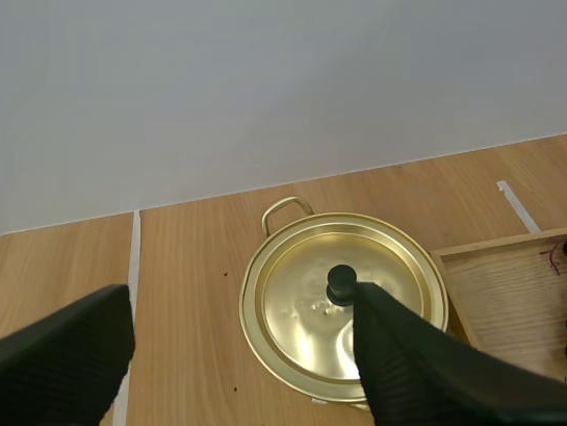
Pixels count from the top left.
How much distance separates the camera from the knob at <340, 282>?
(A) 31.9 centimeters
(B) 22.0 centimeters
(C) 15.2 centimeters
(A)
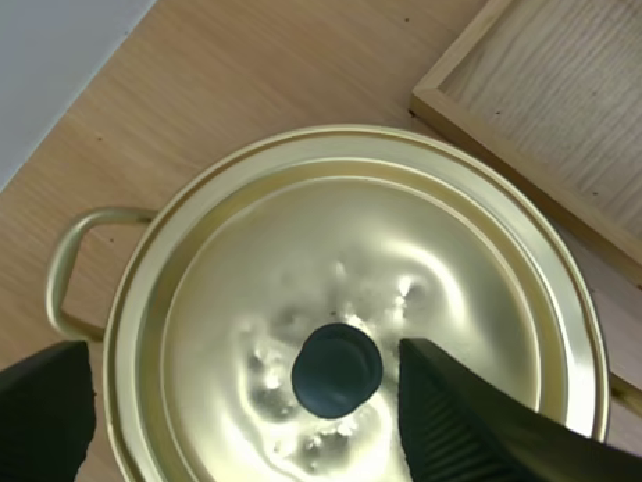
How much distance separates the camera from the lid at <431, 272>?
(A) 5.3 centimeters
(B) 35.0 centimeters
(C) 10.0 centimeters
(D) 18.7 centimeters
(D)
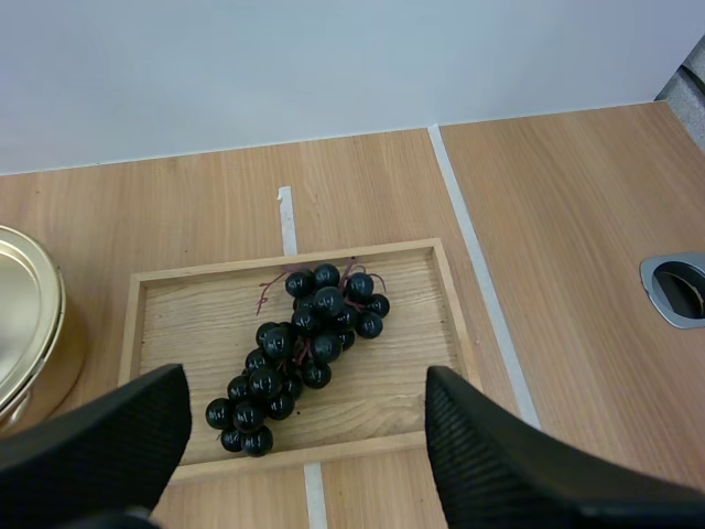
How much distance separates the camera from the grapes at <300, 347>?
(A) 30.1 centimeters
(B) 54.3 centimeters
(A)
